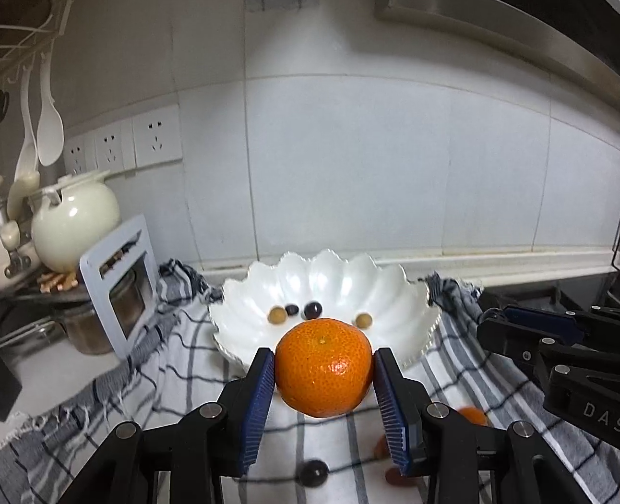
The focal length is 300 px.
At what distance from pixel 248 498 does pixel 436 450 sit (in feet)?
0.738

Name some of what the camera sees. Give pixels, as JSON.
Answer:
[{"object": "cloth", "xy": [86, 433]}]

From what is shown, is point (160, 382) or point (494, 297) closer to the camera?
point (160, 382)

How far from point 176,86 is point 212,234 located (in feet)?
0.856

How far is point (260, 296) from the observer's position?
43.0 cm

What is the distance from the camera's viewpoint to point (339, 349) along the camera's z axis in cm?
10.8

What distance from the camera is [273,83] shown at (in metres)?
0.395

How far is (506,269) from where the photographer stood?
1.741 feet

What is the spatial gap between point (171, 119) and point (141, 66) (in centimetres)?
12.0

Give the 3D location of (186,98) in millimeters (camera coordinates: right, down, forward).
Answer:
(-194, -245, 389)

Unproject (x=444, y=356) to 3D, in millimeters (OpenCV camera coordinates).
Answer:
(173, 132, 334)

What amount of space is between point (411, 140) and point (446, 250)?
0.221 metres

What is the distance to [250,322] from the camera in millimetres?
393

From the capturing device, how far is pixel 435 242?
0.517m

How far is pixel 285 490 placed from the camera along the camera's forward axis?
0.638 ft

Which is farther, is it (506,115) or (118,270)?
(506,115)

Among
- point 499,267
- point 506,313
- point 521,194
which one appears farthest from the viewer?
point 499,267

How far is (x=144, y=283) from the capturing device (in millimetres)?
445
